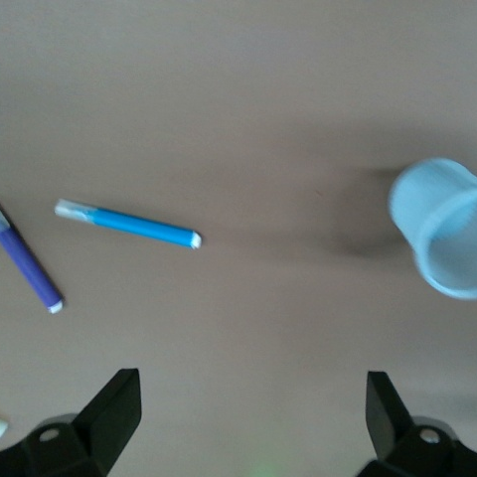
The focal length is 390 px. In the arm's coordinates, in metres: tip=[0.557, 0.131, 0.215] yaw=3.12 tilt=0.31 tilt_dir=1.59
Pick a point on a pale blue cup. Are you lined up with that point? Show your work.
Pale blue cup: at (470, 232)
Spot straight below the gripper: (266, 206)
Error right in the picture ≈ 0.190 m
Error up in the picture ≈ -0.020 m
Picture right, in the arm's axes = (cos(yaw), sin(yaw)) = (cos(3.12), sin(3.12)) = (-1.000, 0.022)
Picture up, in the arm's axes = (-sin(yaw), cos(yaw)) = (-0.022, -1.000)
Move = error right * picture right + error up * picture up = 0.190 * (-1.000, 0.022) + (-0.020) * (-0.022, -1.000) = (-0.190, 0.024) m
New position = tip + move = (0.557, 0.131) + (-0.190, 0.024) = (0.367, 0.155) m
Length of the move = sqrt((-0.190)^2 + 0.024^2) = 0.192 m
Lined up (within 0.02 m)? 0.192 >= 0.02, so no
